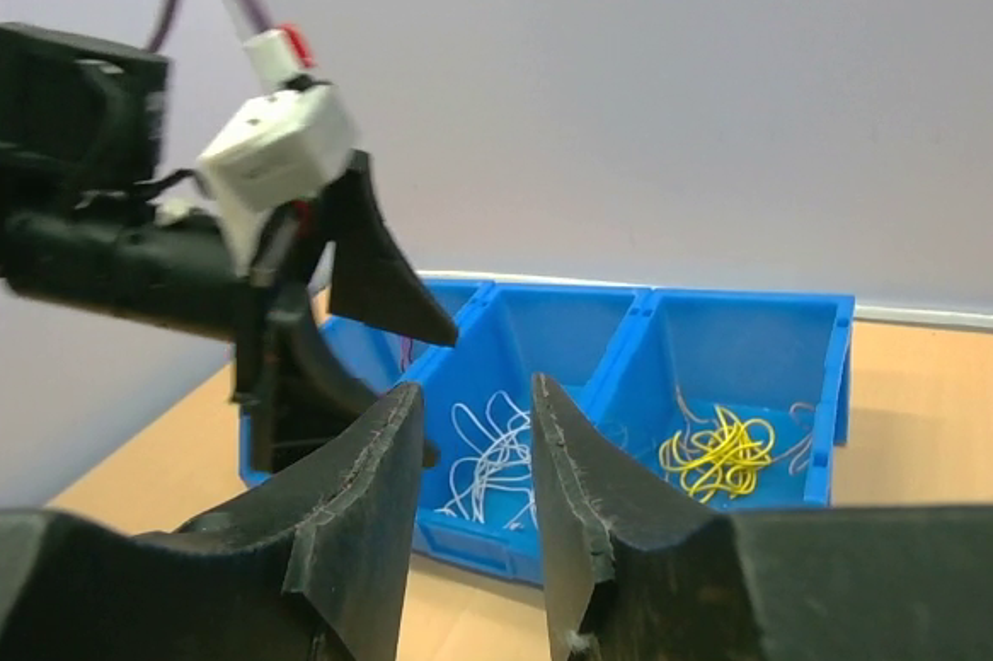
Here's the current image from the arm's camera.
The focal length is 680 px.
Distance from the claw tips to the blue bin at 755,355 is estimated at 441 mm.
